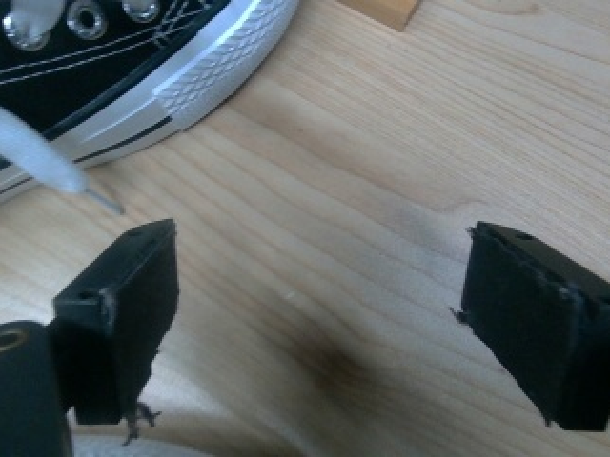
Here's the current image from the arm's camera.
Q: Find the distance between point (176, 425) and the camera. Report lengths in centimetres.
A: about 12.7 cm
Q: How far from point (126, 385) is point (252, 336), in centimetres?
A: about 7.2 cm
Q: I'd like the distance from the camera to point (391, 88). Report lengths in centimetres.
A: about 17.0 cm
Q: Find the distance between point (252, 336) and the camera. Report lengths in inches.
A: about 5.4 in
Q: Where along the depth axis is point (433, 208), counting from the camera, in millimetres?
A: about 155 mm
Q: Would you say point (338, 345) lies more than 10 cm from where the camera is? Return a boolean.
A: true
